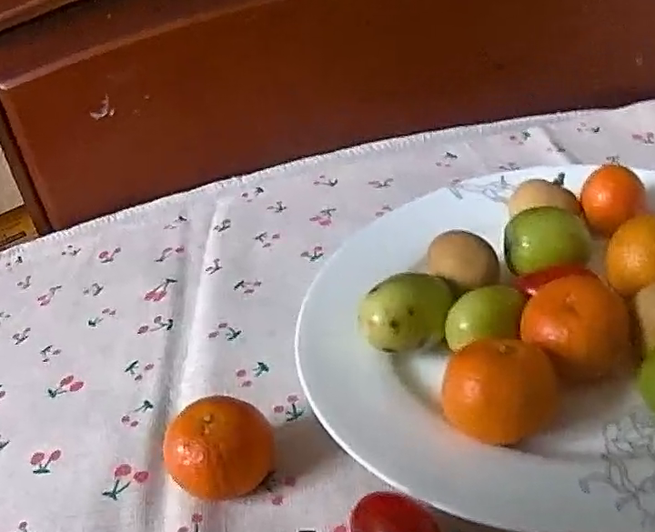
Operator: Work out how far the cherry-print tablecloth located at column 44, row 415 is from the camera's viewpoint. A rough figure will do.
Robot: roughly 255 mm
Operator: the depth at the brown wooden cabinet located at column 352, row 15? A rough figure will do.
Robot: roughly 355 mm
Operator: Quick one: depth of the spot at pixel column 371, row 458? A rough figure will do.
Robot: roughly 176 mm
